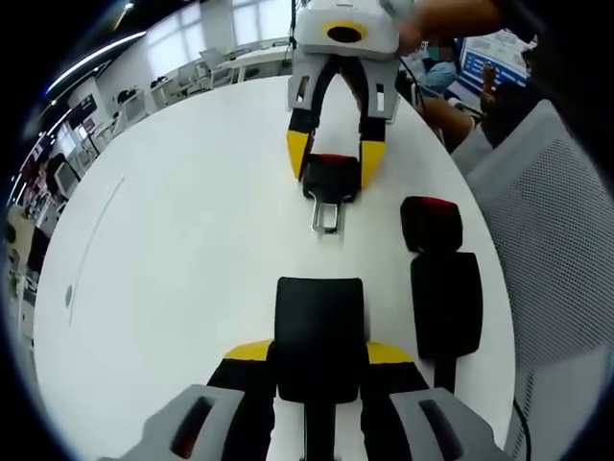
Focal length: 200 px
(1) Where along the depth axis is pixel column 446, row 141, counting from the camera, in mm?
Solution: It's roughly 667 mm from the lens.
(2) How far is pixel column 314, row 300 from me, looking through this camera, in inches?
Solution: Pixel column 314, row 300 sits about 4.4 in away.
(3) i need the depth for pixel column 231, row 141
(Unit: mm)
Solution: It's roughly 252 mm from the lens.
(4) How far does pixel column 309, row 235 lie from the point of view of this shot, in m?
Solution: 0.172 m from the camera.
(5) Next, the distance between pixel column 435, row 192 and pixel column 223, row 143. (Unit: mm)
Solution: Best guess: 290 mm.
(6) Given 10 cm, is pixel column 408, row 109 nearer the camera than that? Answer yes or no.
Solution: no
